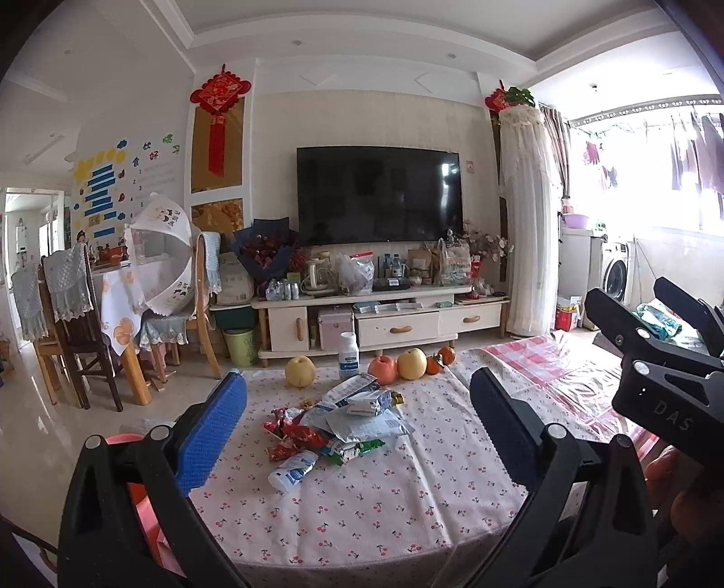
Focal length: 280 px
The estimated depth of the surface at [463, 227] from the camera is 2.01 m.
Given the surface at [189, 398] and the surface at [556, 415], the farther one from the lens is the surface at [189, 398].
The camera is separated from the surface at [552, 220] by 1.62 m.
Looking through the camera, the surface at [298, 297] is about 1.68 m away.
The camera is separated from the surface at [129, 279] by 1.07 m.
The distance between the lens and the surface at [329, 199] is 1.81 m.
